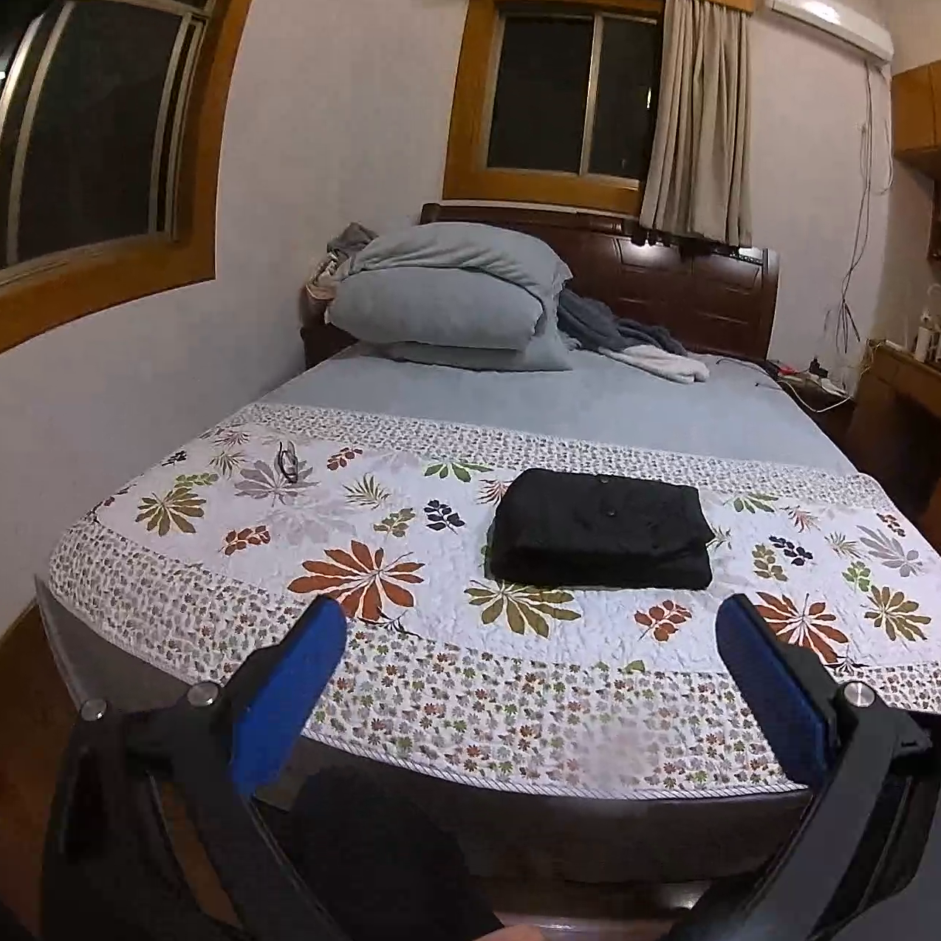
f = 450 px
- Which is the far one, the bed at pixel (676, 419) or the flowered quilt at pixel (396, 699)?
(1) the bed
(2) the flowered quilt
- (1) the bed
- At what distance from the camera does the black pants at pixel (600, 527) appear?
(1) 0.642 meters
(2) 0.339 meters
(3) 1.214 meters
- (1) 0.642 meters
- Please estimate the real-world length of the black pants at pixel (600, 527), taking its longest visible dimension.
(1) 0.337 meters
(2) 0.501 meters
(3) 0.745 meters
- (1) 0.337 meters
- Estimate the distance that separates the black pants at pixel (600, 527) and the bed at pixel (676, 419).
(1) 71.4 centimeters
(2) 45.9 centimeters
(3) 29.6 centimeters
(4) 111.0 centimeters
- (1) 71.4 centimeters
